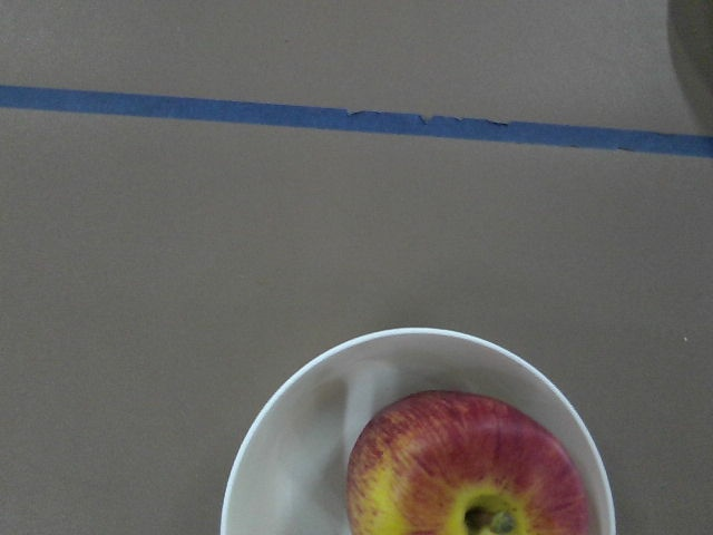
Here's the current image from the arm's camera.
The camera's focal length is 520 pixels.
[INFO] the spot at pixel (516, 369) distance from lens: 7.2 inches
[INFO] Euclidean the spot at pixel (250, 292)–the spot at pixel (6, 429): 4.2 inches
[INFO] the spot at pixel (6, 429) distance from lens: 7.9 inches
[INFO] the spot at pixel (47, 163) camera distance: 8.4 inches
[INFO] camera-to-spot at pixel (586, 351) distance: 8.3 inches
